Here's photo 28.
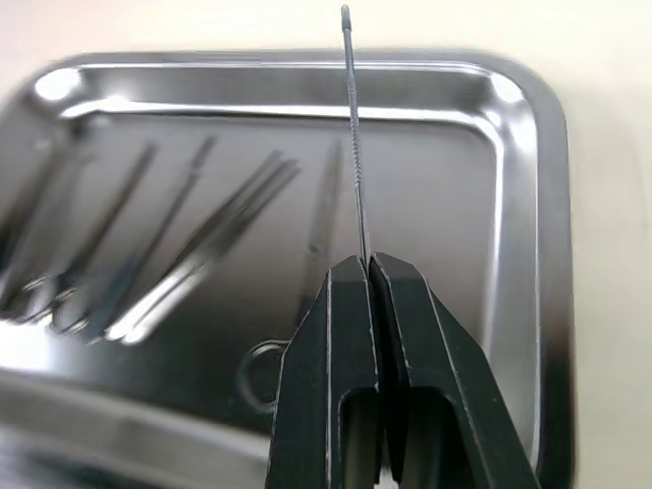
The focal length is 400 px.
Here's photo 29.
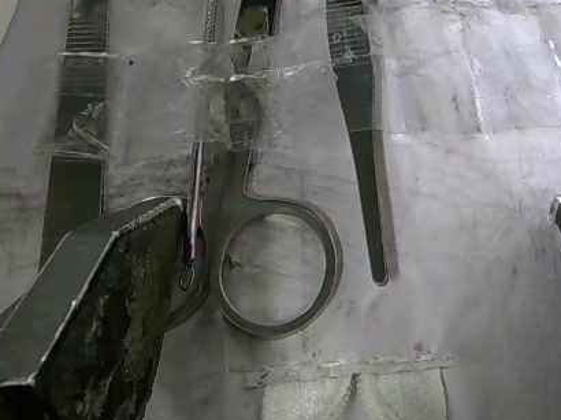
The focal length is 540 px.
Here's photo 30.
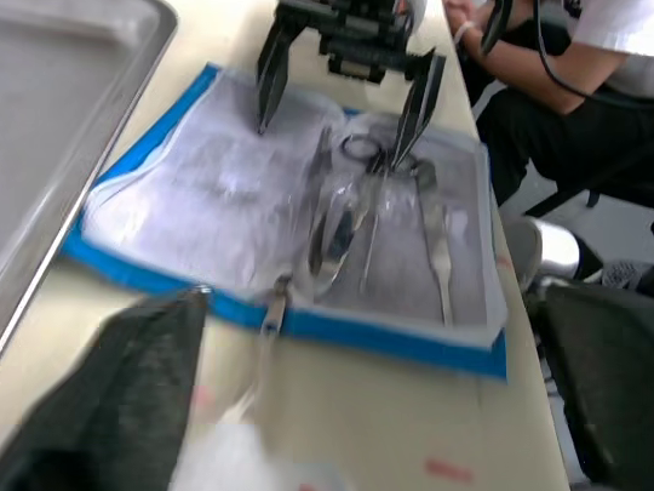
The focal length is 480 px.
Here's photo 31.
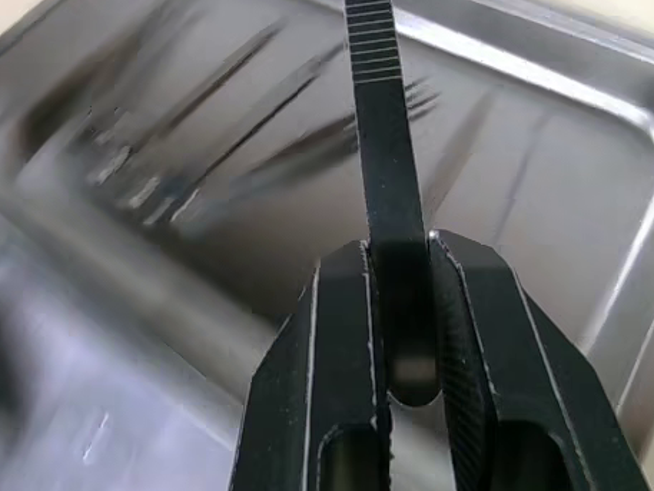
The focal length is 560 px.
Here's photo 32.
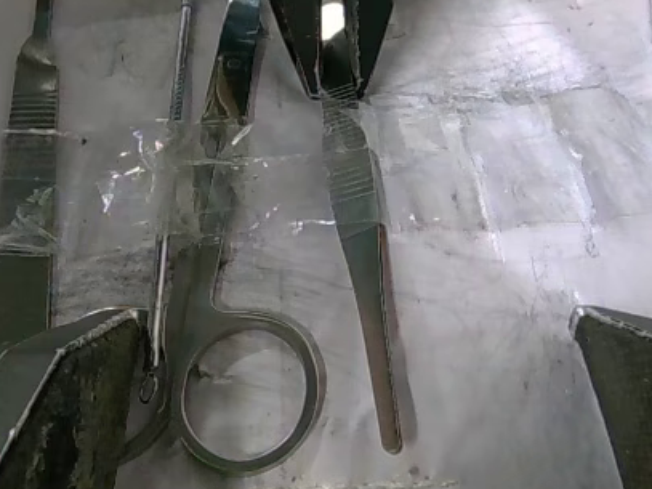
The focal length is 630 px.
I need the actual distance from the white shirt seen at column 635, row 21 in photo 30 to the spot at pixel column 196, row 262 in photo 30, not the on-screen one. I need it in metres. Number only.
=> 0.951
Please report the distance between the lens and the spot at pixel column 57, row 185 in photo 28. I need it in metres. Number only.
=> 0.217
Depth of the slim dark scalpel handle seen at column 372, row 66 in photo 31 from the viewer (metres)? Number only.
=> 0.104
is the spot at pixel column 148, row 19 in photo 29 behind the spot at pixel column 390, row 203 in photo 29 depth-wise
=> yes
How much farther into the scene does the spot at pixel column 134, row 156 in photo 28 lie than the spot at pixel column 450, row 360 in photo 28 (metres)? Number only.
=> 0.158
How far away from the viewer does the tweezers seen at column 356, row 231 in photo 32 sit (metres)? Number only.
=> 0.117
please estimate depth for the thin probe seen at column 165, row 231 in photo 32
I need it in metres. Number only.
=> 0.119
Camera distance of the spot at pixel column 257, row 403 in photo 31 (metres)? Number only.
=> 0.065
